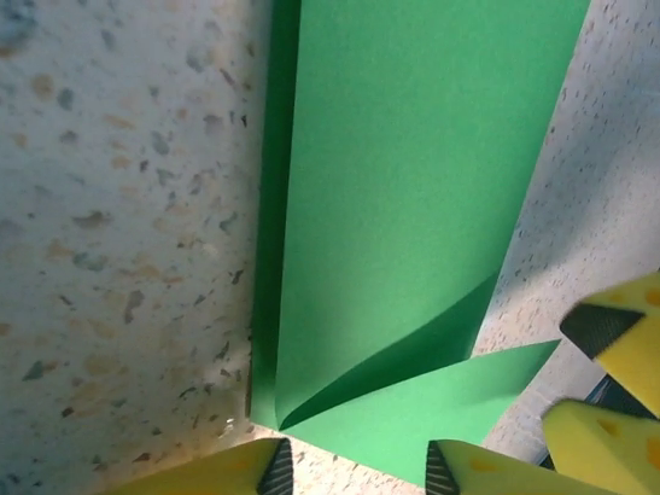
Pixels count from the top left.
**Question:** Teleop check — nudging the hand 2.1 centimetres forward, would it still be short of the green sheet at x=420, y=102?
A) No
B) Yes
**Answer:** B) Yes

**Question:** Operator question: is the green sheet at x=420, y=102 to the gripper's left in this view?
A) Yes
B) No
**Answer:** B) No

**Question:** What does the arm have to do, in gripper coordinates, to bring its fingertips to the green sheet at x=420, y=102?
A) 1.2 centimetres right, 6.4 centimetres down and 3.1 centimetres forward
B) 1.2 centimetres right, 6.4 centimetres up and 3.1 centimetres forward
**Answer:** B) 1.2 centimetres right, 6.4 centimetres up and 3.1 centimetres forward

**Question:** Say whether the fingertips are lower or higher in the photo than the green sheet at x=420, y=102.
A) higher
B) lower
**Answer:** B) lower

